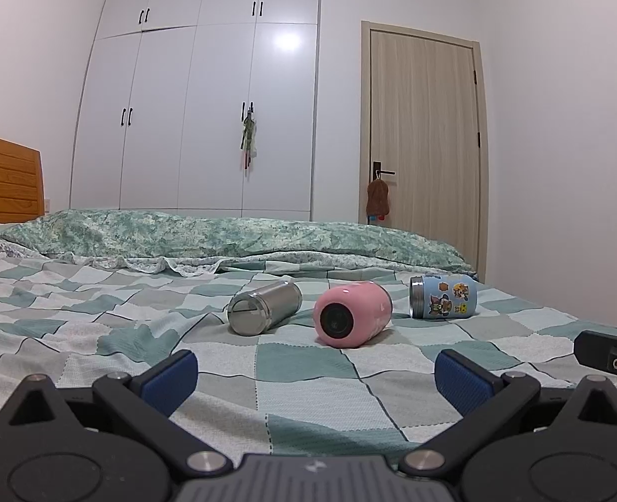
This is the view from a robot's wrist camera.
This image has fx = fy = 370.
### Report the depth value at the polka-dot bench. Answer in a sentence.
I can't find the polka-dot bench in this picture.

### Point to a blue sticker cup, then give the depth in cm.
(x=442, y=297), 60.1cm

### Is it the case that pixel (x=597, y=197) lies farther from the camera than the steel cup located at (x=264, y=306)?
yes

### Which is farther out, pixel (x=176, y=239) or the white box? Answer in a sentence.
I don't see a white box.

### what's the real distance pixel (x=195, y=117) to pixel (x=582, y=335)
Answer in a sentence.
From pixel (x=195, y=117) to pixel (x=582, y=335) it is 245.7cm.

### Where in the image do you see a wooden door, and how far from the camera (in cm)?
(x=424, y=147), 235.2cm

